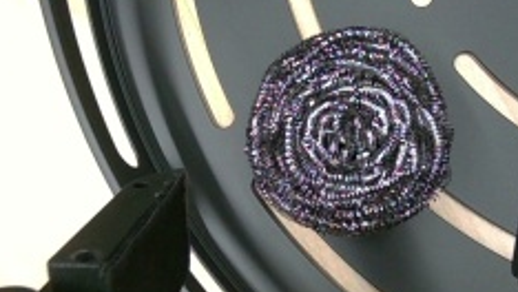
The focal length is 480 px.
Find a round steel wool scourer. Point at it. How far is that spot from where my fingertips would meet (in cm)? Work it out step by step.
Where the fingertips would meet: at (342, 191), depth ≈ 11.2 cm
Round steel wool scourer: at (348, 129), depth ≈ 12.8 cm
Ahead = object depth - fingertip depth = 12.8 - 11.2 = 1.6 cm
Right of the fingertips ≈ 0.3 cm
Down from the fingertips ≈ -1.6 cm
Distance = sqrt(ahead^2 + right^2 + down^2) = sqrt(1.6^2 + 0.3^2 + (-1.6)^2) = 2.3 cm
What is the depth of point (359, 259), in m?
0.166
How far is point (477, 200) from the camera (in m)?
0.164
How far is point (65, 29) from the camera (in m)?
0.140
